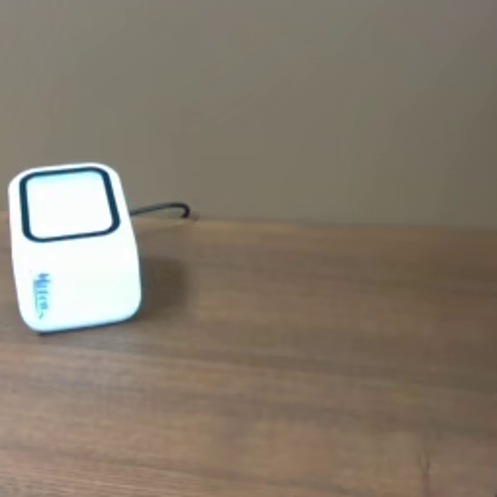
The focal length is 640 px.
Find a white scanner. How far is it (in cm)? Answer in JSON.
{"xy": [75, 253], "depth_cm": 46.2}
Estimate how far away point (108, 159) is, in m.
0.646
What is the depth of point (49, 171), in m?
0.525
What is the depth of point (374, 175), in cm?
61.1
